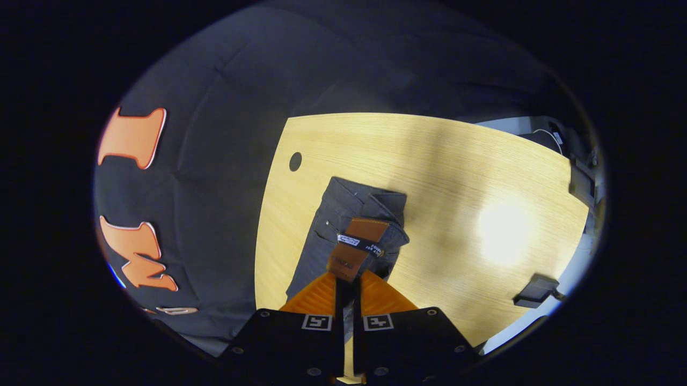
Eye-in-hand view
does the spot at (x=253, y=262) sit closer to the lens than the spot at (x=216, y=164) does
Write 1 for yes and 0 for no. 0
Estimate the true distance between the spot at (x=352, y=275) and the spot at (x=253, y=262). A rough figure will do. 58 cm
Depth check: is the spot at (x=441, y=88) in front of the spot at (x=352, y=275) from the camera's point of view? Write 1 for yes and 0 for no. 0
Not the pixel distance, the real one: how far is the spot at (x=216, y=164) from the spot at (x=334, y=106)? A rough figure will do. 41 cm
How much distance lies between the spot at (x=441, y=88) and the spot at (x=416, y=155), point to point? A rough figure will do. 53 cm
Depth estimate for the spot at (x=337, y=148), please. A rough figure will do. 33 cm
